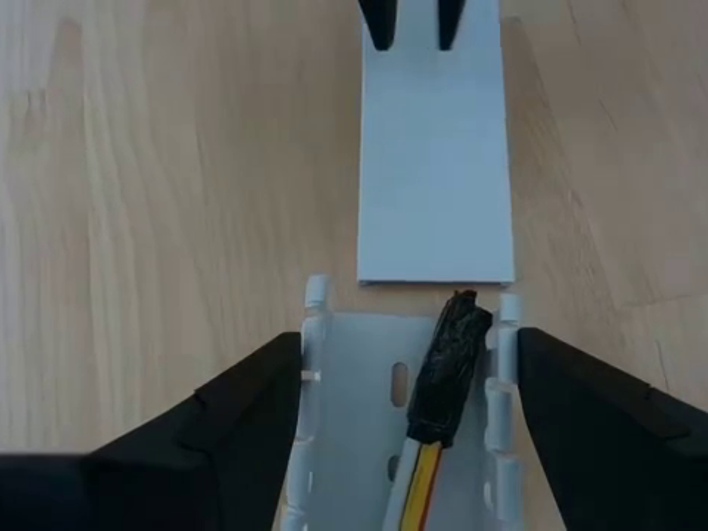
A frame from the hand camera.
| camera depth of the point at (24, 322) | 0.16 metres. |
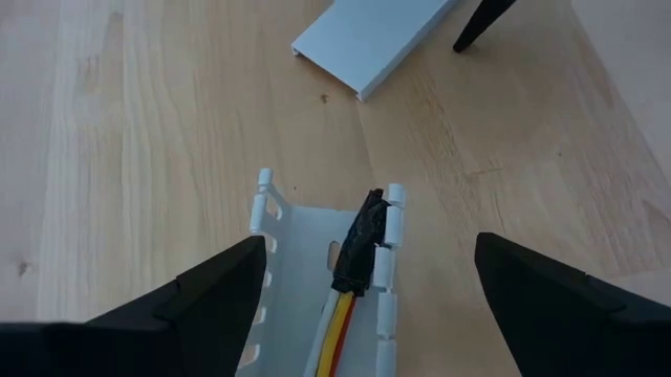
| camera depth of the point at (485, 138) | 0.17 metres. |
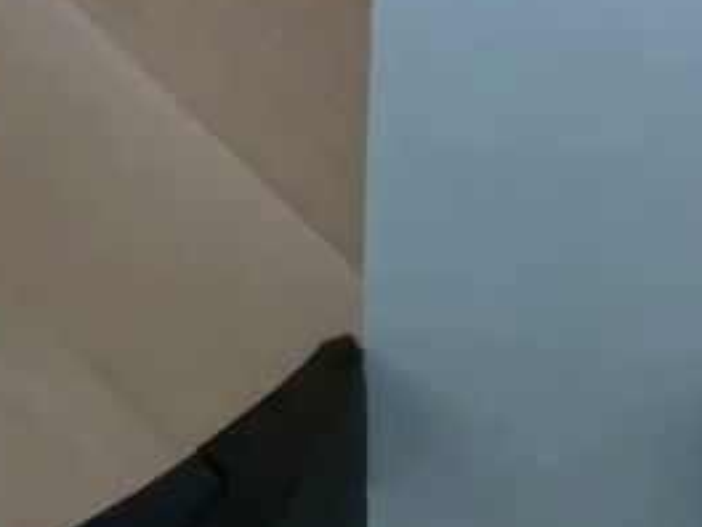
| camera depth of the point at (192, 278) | 0.16 metres. |
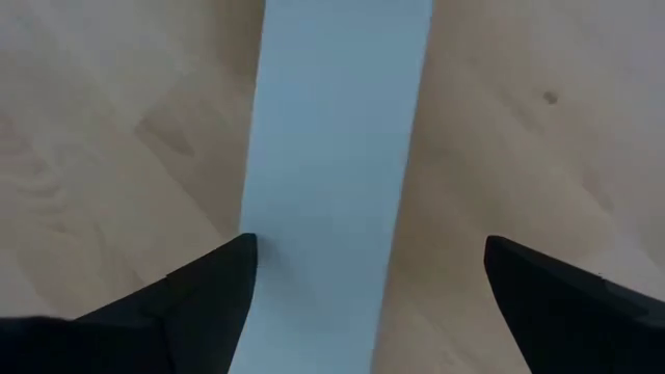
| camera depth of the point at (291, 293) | 0.11 metres. |
